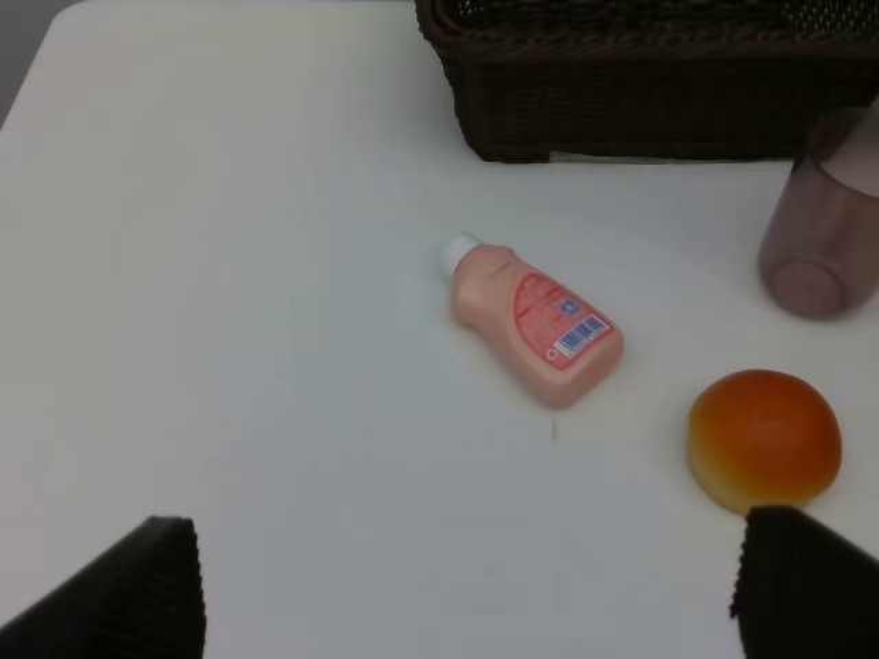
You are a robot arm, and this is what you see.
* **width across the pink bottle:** 4.7 cm
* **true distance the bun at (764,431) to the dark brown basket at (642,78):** 21.1 cm
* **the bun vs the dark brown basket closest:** the bun
